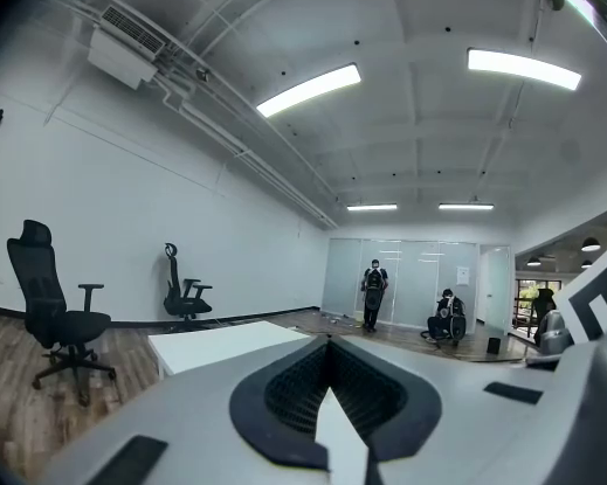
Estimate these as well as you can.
In this image, the depth of point (423, 262) is roughly 3.73 m.
In this image, the depth of point (440, 112) is roughly 1.88 m.
In this image, the depth of point (209, 274) is roughly 2.56 m.
In this image, the depth of point (474, 344) is roughly 2.09 m.
In this image, the depth of point (404, 338) is roughly 2.76 m.
In this image, the depth of point (276, 274) is roughly 3.71 m.
The camera depth at point (319, 270) is 5.08 m.
